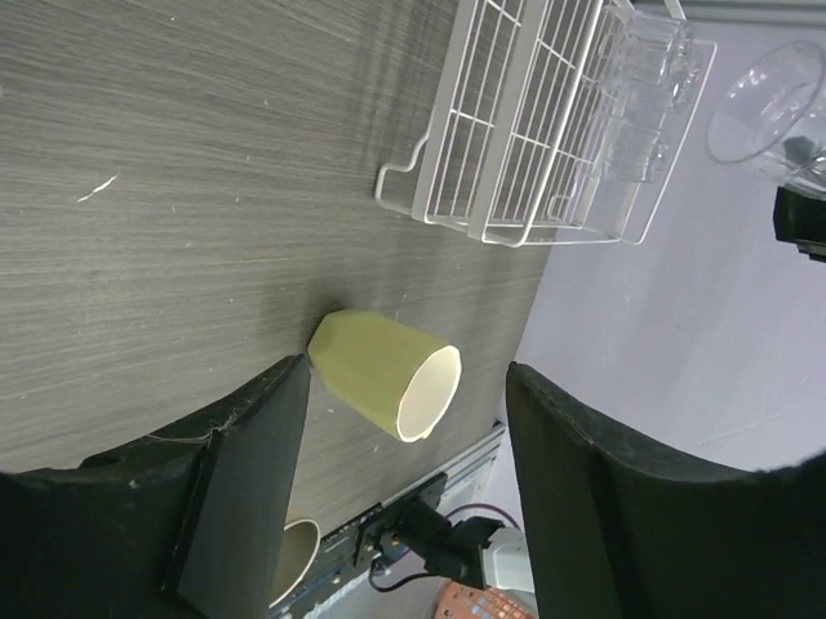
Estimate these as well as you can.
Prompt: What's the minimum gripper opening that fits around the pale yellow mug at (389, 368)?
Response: Best guess: 76 millimetres.

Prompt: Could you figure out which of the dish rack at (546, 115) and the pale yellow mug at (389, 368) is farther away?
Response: I think the dish rack.

